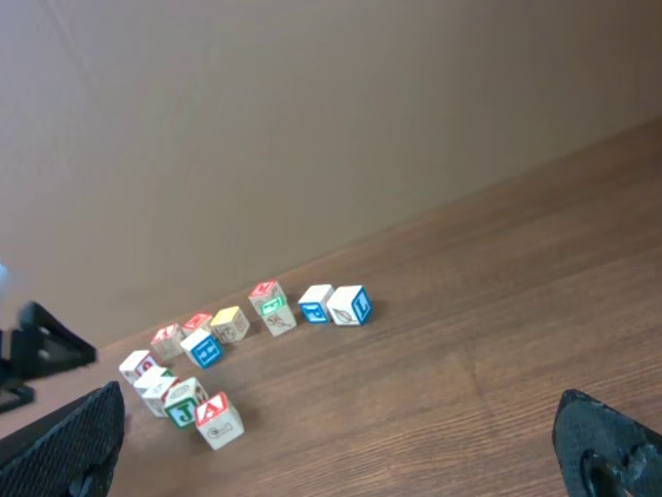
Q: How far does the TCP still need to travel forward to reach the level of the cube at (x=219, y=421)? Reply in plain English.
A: The approach-axis offset between the TCP and the cube at (x=219, y=421) is 8.1 in.
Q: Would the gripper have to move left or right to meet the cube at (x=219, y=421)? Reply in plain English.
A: To reach the cube at (x=219, y=421), the hand has to go left.
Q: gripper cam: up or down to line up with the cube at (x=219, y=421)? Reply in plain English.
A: In the camera picture, the jaws need to travel toward the cube at (x=219, y=421) by going down.
